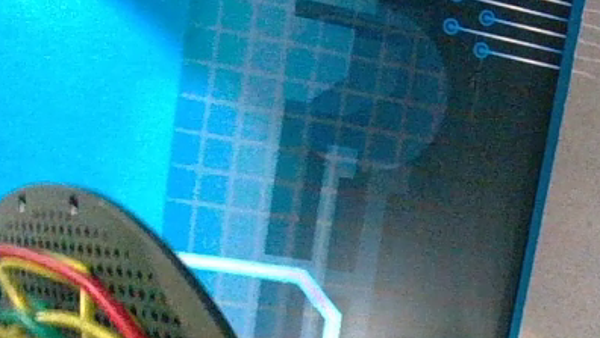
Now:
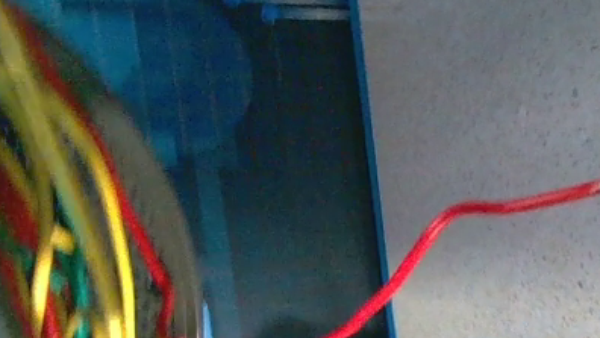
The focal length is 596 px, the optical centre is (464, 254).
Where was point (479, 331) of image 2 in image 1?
out of view
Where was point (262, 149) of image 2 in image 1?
[434, 182]
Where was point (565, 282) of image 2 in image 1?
out of view
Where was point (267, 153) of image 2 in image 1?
[437, 188]
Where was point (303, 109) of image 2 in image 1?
[484, 153]
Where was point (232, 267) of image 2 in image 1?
[373, 286]
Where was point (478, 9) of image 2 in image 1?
out of view
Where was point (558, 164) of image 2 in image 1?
out of view
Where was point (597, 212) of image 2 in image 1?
out of view
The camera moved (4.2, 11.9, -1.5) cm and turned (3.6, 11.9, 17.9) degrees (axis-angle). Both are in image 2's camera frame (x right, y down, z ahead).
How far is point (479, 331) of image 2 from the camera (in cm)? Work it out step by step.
Same point in image 1: out of view, so can't triangulate
Depth by eye ≈ 47.2 cm
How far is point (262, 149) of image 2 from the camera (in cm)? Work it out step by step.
Same point in image 1: (434, 182)
Lens distortion: small
Corrected for the turn = (434, 182) rotated by (-3.6, -11.9, -17.9) degrees = (293, 250)
Parallax in y = 250 - 149 = 101 px
Pixels from centre = 250 - 254 = -4 px
Depth = (focal length · move down - pixels from centre · move ahead) / parallax = (596 · 11.9 - (-4) · (-1.5)) / 101 = (7092.4 - 6) / 101 = 7086.4 / 101 = 70.2 cm
